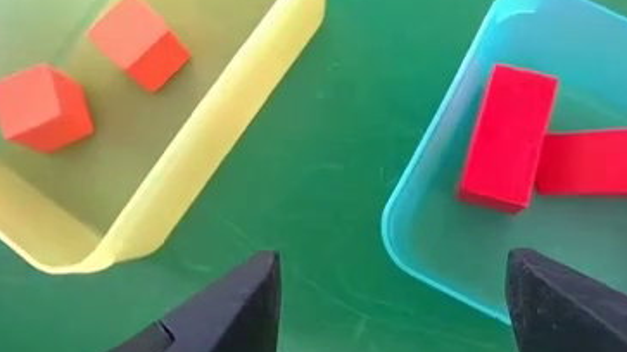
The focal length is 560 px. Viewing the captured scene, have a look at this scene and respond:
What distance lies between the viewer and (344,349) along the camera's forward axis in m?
0.278

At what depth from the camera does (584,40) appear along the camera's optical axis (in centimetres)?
23.9

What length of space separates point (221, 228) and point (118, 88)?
0.100 m

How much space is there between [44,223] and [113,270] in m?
0.046

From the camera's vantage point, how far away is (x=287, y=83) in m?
0.311

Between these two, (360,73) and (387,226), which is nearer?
(387,226)

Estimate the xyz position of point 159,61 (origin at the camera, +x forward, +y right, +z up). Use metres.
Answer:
(0.296, -0.079, 0.060)

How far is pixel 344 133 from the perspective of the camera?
11.85 inches

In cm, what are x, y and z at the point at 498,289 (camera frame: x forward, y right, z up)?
(27.1, 9.2, -5.6)

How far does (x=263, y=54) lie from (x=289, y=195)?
0.077m

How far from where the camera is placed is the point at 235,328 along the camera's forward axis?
0.241ft

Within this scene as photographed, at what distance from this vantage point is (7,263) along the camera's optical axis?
12.38 inches

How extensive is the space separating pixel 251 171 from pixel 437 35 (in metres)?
0.127

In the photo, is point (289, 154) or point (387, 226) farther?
point (289, 154)

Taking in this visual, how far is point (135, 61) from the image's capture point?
284 mm

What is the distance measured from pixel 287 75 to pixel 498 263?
0.151 metres

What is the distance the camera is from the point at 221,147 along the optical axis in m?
0.290

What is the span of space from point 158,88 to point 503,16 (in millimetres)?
188

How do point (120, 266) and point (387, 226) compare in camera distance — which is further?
point (120, 266)

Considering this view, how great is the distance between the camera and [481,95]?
27.5 centimetres

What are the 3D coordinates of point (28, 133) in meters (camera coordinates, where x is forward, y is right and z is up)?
(0.288, -0.141, 0.021)
